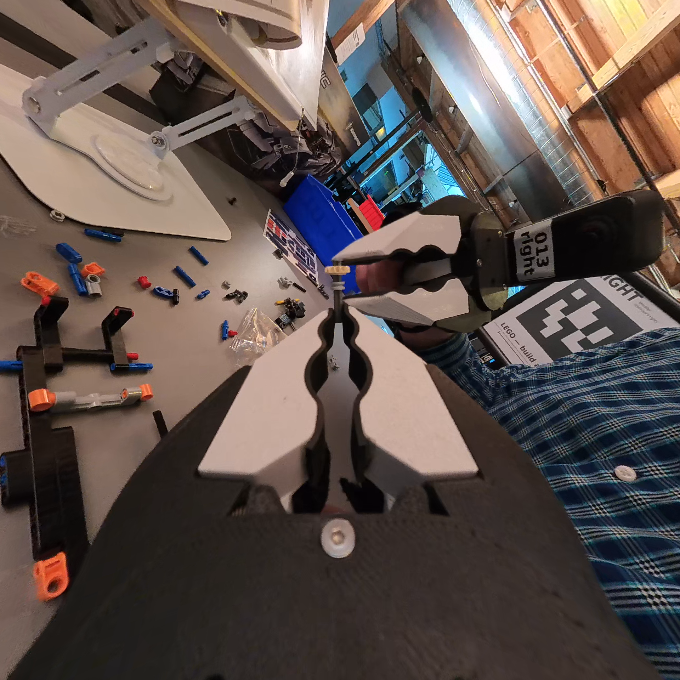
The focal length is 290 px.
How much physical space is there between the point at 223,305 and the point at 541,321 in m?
0.672

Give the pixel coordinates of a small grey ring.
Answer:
(338, 286)

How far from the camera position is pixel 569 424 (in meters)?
0.264

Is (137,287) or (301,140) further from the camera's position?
(301,140)

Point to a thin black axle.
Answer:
[338, 312]

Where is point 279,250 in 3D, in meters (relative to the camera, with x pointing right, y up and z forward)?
(-0.108, 0.162, 0.516)

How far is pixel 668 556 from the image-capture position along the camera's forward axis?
171mm

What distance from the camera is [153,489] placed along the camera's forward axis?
60 mm

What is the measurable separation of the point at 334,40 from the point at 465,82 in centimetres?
174.1

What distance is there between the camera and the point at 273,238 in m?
0.547

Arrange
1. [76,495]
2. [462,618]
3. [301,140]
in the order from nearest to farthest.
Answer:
[462,618] → [76,495] → [301,140]

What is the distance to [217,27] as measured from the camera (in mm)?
176

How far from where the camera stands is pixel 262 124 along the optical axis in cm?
53.0

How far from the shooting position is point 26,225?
19.2cm

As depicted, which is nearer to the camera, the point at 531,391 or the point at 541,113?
the point at 531,391

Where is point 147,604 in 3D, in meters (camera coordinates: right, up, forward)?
(-0.028, -0.039, 0.042)

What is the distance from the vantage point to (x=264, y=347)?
0.328m

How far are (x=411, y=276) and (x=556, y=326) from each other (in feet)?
1.915

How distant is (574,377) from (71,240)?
487mm
